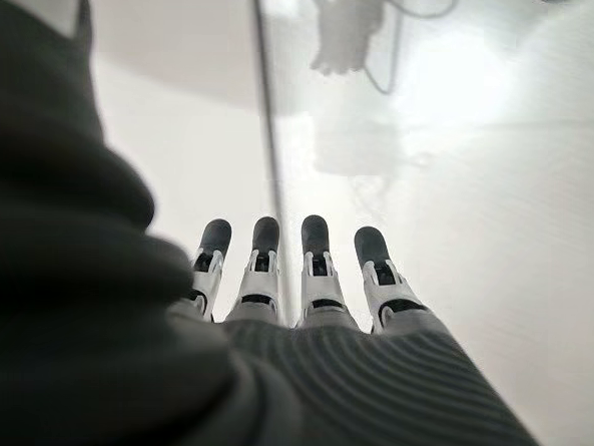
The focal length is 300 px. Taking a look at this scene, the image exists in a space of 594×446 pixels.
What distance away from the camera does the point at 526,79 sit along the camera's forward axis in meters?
0.431

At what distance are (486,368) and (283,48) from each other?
0.744 m

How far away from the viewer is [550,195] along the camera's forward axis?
485 millimetres

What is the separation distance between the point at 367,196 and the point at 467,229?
0.173m

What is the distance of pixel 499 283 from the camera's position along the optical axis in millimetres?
572

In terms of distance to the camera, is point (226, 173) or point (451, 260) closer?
point (226, 173)

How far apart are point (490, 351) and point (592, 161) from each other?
1.298ft

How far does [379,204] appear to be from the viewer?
0.568 m

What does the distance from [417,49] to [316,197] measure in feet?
0.910

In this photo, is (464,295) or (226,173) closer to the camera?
(226,173)

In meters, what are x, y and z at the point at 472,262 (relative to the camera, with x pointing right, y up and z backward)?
(0.311, -0.071, -0.567)

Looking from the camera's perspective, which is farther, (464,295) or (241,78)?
(464,295)

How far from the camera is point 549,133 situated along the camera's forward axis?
0.451m

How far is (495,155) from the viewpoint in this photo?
48.3 cm

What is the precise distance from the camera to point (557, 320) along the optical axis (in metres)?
0.570

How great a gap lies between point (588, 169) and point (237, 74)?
20.10 inches

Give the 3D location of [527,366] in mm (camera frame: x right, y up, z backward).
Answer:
(458, -287, -633)

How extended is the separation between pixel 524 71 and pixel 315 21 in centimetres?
29.4

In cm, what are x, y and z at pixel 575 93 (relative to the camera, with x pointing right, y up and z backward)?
(36.2, 16.8, -42.3)

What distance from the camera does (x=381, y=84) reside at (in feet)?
1.576

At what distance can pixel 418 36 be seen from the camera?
1.450 ft
